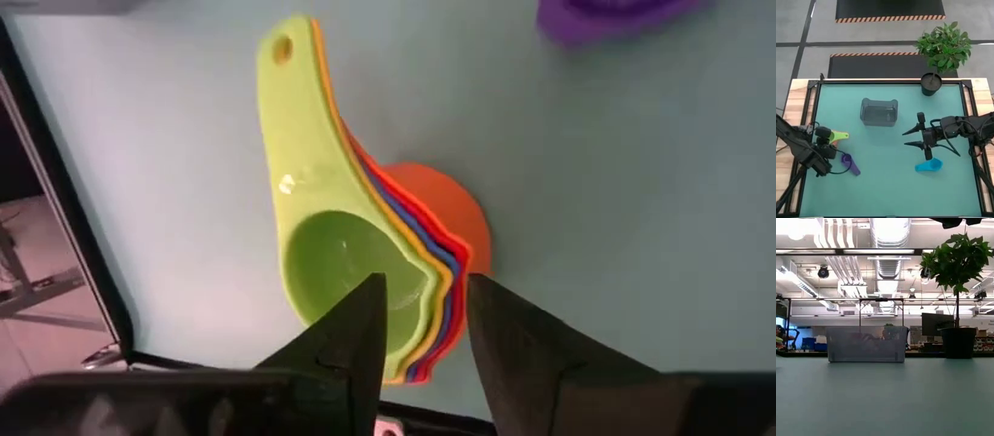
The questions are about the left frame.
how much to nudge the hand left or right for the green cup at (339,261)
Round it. 3 centimetres to the left.
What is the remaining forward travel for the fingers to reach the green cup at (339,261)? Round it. 7 centimetres.
